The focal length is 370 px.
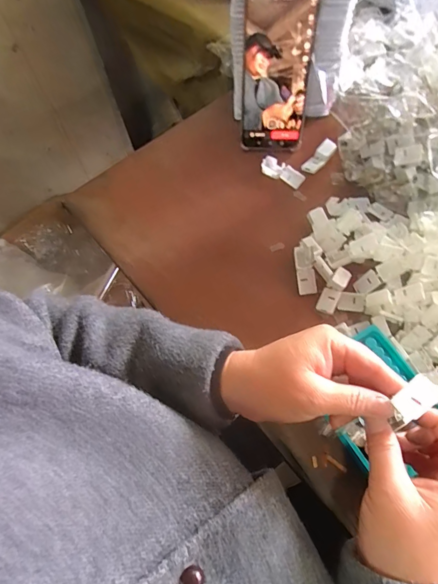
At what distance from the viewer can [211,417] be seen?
10.92 inches

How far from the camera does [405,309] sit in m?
0.38

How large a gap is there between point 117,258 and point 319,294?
244 mm

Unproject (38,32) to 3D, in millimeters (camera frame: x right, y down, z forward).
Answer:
(-357, -504, 812)

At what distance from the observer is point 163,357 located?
266 mm

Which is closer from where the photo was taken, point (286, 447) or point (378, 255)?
point (286, 447)

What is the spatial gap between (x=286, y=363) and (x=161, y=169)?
0.36 m

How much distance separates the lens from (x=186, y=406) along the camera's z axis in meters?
0.27

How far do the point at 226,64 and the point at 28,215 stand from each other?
708mm

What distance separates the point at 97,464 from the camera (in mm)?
207

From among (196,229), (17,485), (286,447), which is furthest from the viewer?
(196,229)

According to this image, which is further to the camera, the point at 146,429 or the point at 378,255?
the point at 378,255

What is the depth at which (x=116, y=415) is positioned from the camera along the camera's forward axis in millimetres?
221

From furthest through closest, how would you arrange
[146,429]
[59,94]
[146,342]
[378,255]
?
[59,94] > [378,255] > [146,342] > [146,429]

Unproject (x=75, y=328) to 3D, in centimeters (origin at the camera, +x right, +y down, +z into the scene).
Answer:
(-11.5, 3.1, 29.6)

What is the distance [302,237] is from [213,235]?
0.11m

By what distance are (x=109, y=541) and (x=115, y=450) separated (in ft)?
0.16

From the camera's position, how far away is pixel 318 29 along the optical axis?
0.44m

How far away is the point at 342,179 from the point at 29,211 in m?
0.87

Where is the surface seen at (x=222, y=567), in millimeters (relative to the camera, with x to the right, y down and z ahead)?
(2, 170, 204)

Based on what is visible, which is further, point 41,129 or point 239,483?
point 41,129

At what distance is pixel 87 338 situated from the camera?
289mm

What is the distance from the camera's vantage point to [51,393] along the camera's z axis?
0.20 m
